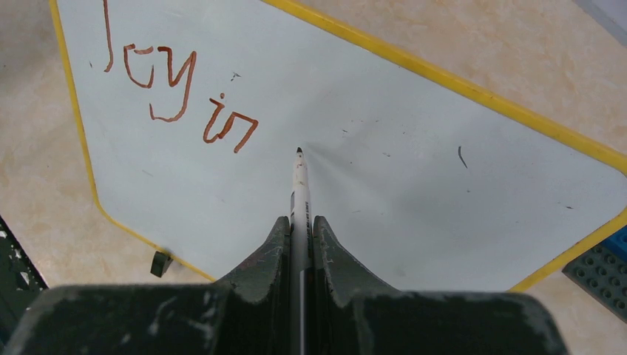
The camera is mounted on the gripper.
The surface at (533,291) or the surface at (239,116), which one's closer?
The surface at (239,116).
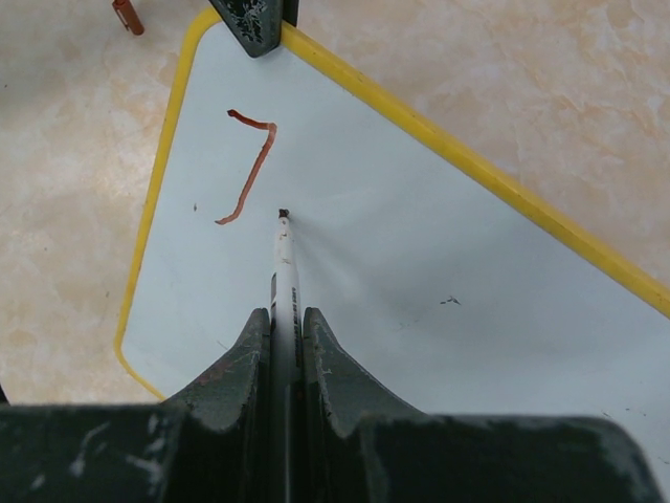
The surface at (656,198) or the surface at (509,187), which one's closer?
The surface at (509,187).
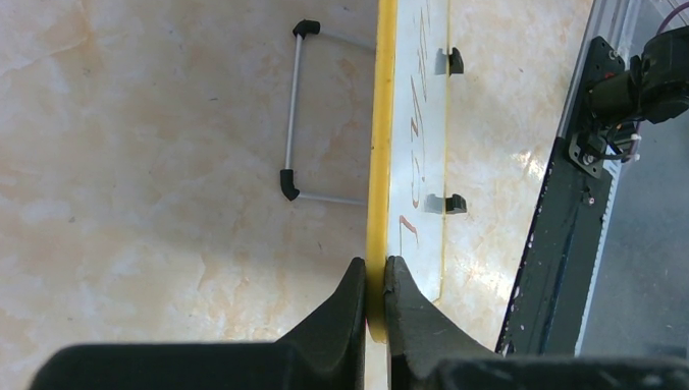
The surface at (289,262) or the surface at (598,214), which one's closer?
The surface at (289,262).
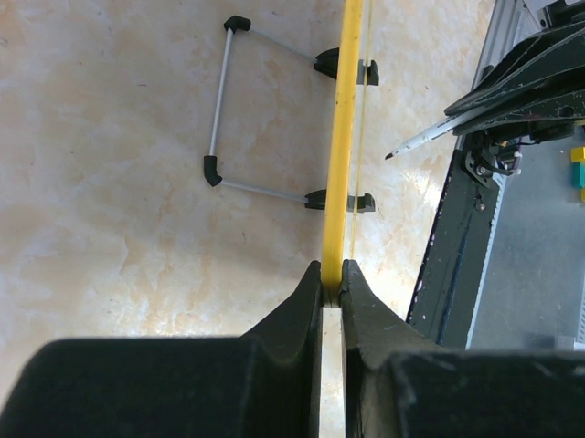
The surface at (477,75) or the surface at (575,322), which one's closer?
The surface at (477,75).
